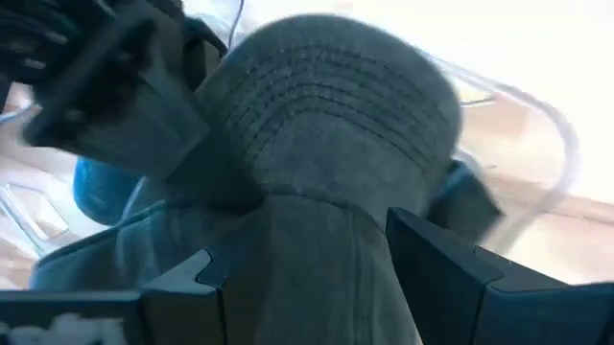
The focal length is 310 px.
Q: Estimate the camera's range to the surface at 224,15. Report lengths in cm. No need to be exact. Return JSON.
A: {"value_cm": 35}
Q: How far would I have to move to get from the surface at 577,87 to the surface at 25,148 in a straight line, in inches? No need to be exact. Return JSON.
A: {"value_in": 25}
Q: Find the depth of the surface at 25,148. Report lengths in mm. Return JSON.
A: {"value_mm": 424}
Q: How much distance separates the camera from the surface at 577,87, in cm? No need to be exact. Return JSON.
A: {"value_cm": 24}
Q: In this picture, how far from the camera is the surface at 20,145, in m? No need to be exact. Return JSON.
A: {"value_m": 0.43}
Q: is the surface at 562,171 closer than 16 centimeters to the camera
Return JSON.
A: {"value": false}
